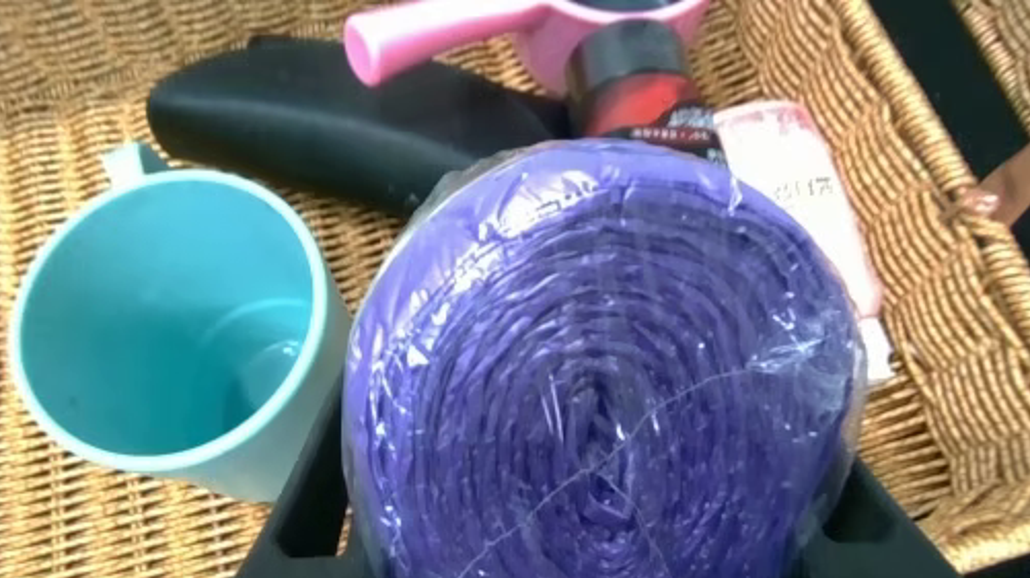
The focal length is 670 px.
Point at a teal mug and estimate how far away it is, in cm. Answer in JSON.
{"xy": [163, 338], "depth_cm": 21.5}
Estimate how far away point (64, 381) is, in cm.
16.9
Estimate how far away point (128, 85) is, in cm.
30.2
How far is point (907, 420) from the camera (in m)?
0.244
